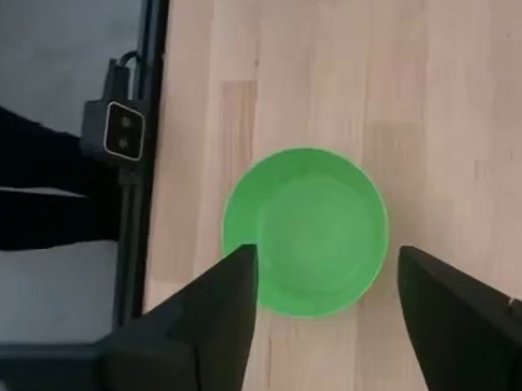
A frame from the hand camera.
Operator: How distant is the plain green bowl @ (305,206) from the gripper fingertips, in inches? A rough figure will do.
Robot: About 9 inches
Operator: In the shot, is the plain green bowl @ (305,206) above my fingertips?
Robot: Yes
